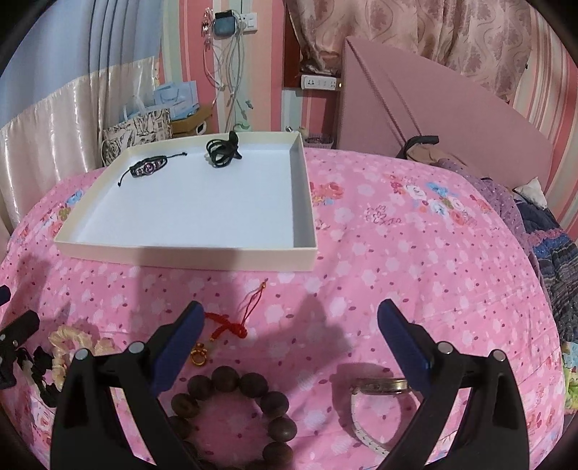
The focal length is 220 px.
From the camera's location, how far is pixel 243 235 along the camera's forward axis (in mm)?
226

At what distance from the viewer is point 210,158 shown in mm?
331

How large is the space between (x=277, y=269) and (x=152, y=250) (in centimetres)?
11.6

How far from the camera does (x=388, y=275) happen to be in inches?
7.66

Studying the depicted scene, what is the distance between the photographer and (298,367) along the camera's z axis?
5.59 inches

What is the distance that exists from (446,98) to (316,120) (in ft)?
2.126

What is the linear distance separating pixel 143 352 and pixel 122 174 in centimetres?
38.3

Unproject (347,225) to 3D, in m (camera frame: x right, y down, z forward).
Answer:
(0.063, -0.013, 0.236)

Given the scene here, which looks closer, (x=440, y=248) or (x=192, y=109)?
(x=440, y=248)

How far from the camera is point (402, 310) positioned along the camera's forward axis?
6.71 inches

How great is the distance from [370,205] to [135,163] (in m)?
0.390

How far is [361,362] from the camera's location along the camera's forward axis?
0.470ft

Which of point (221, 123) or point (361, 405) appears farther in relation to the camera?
point (221, 123)

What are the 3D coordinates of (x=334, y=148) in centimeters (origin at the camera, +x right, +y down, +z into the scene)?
(19.2, -38.4, 88.9)

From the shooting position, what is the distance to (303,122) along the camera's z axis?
0.911 m

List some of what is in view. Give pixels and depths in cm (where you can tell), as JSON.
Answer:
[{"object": "white tray", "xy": [173, 250], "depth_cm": 17.4}, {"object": "wooden bead bracelet", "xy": [231, 416]}]

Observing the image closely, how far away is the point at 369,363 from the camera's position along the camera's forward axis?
0.142 m

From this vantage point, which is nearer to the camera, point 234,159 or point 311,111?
point 234,159
